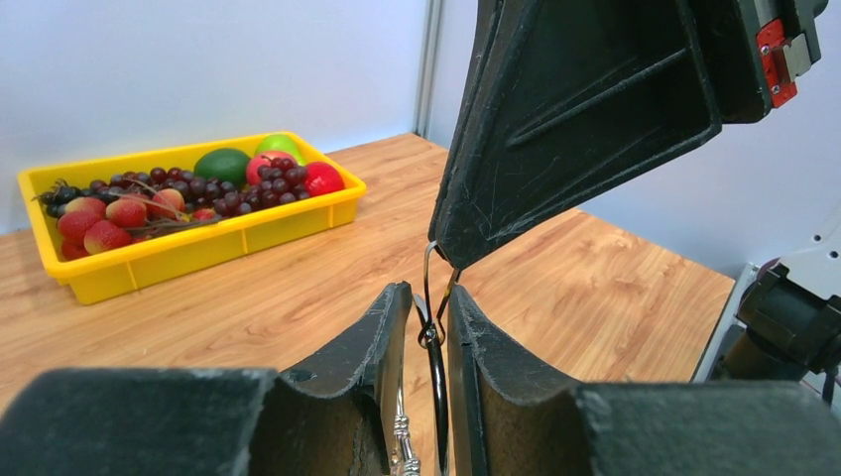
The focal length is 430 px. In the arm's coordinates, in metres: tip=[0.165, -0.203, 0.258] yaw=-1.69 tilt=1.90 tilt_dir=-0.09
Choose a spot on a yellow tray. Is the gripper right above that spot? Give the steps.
Yellow tray: at (106, 275)
Where the gripper would land: (424, 292)
Error right in the image ~ -0.308 m
Error up in the image ~ 0.238 m
Image right, in the arm's axes = (cos(yaw), sin(yaw)) = (cos(-1.69), sin(-1.69)) = (-0.119, -0.993)
Image up, in the arm's axes = (-sin(yaw), cos(yaw)) = (0.993, -0.119)
Move = error right * image right + error up * image up = -0.308 * (-0.119, -0.993) + 0.238 * (0.993, -0.119) = (0.273, 0.278) m
New position = tip + move = (0.165, -0.203) + (0.273, 0.278) = (0.438, 0.075) m
Length of the move = sqrt(0.273**2 + 0.278**2) = 0.390 m
Lined up (within 0.02 m)? 0.390 >= 0.02, so no
